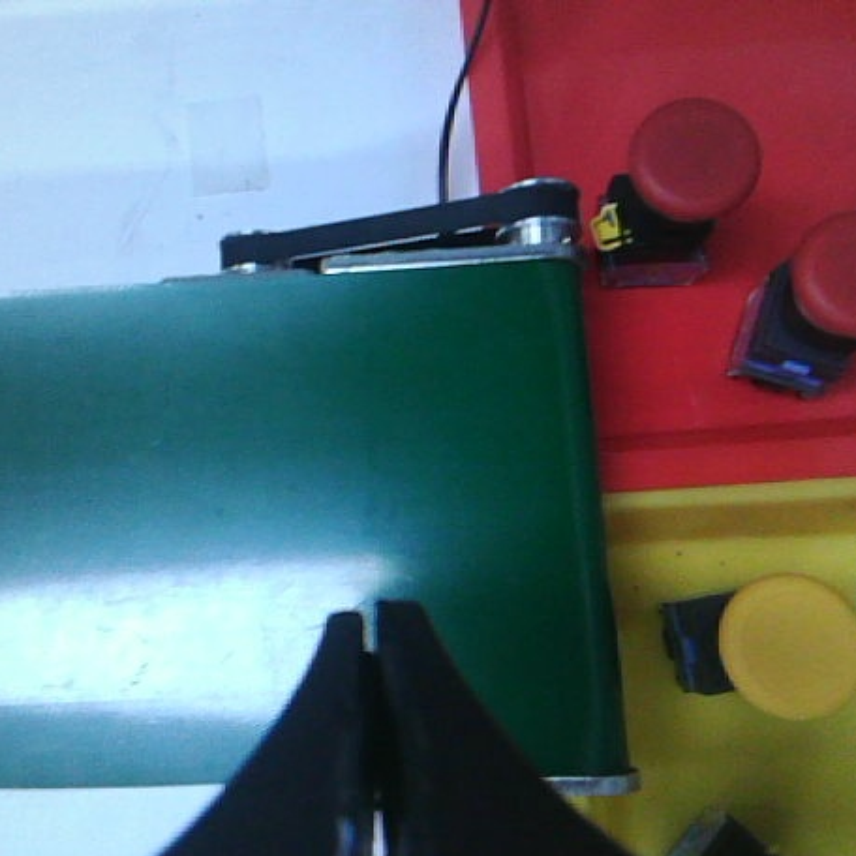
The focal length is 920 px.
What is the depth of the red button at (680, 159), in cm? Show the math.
True size: about 3.7 cm
Opposite edges: (629, 159), (759, 159)
Apparent size = 759 - 629 = 130 px
Depth = focal length * true size / apparent size = 920 * 3.7 / 130 = 26.2 cm
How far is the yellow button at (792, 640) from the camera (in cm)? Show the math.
True size: about 3.7 cm
Opposite edges: (792, 575), (792, 718)
Apparent size = 718 - 575 = 143 px
Depth = focal length * true size / apparent size = 920 * 3.7 / 143 = 23.8 cm
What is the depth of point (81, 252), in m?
0.363
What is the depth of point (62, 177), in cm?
37.0
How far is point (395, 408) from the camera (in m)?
0.271
